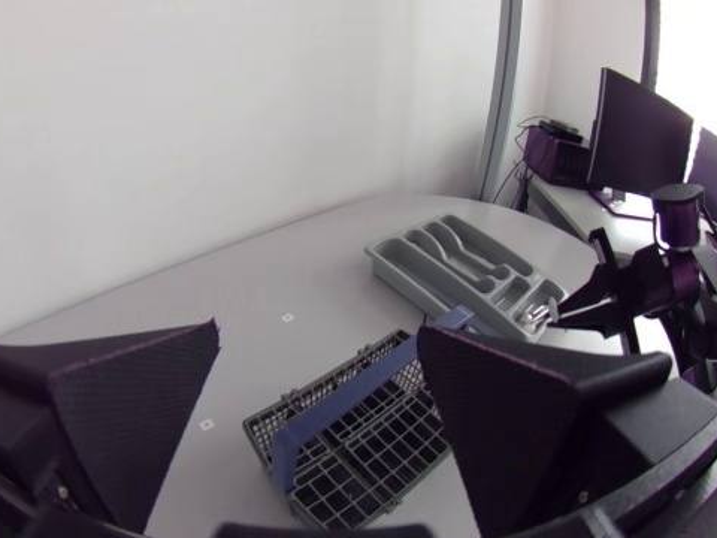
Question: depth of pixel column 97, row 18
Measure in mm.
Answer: 304 millimeters

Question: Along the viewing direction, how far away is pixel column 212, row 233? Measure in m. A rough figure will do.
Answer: 0.70 meters

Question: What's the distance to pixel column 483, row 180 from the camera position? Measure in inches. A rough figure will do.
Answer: 40 inches

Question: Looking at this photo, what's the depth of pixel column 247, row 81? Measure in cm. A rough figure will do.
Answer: 57 centimeters

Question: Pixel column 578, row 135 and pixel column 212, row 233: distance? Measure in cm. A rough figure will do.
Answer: 144 centimeters

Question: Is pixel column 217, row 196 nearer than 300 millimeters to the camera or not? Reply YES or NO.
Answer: NO

